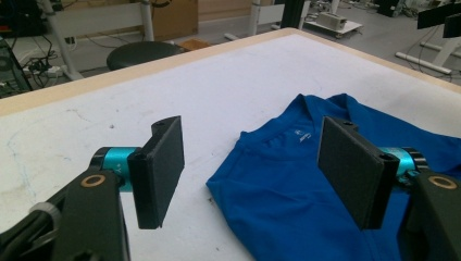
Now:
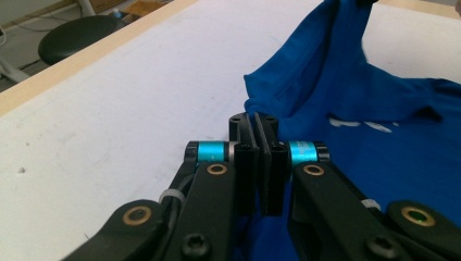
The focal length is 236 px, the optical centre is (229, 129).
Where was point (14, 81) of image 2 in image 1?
[72, 80]
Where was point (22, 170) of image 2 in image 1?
[112, 126]
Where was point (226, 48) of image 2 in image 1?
[276, 80]
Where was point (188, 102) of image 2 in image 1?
[242, 110]
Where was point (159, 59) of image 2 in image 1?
[222, 76]
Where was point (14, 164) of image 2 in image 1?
[107, 121]
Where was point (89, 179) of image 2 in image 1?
hidden
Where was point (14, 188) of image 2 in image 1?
[106, 136]
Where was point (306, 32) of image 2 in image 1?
moved
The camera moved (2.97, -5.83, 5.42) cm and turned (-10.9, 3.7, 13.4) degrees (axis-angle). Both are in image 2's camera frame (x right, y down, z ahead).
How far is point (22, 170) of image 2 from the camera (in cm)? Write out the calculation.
In image 1: (112, 126)
Lens distortion: small
With the camera's turn undone = (112, 126) rotated by (10.9, -3.7, -13.4) degrees = (88, 111)
Parallax in x = 88 − 22 = 66 px
Pixels from centre = 88 − 229 = -141 px
Depth = (focal length × move right − pixels from centre × move ahead) ÷ parallax = (236 × 2.97 − (-141) × 5.42) ÷ 66 = (700.92 − (-764.22)) ÷ 66 = 1465.14 ÷ 66 = 22.2 cm
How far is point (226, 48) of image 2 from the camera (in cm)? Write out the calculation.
In image 1: (276, 80)
Lens distortion: small
With the camera's turn undone = (276, 80) rotated by (10.9, -3.7, -13.4) degrees = (244, 23)
Parallax in y = 23 − 48 = -25 px
Pixels from centre = 23 − 129 = -106 px
Depth = (focal length × move down − pixels from centre × move ahead) ÷ parallax = (236 × (-5.83) − (-106) × 5.42) ÷ (-25) = (-1375.88 − (-574.52)) ÷ (-25) = -801.36 ÷ (-25) = 32.1 cm
